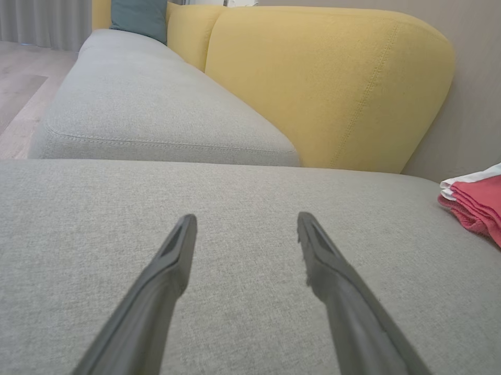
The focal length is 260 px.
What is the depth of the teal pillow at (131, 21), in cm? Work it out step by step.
Real size ≈ 44.6 cm
Edge pixels: (111, 21), (166, 22)
Size in pixels = sqrt((166 - 111)^2 + (22 - 21)^2) = 55 px
Depth = focal length * real size / size in pixels = 260 * 44.6 / 55 = 210.8 cm
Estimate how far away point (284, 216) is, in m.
0.263
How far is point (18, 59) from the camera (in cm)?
200.9
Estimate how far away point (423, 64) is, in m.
0.547
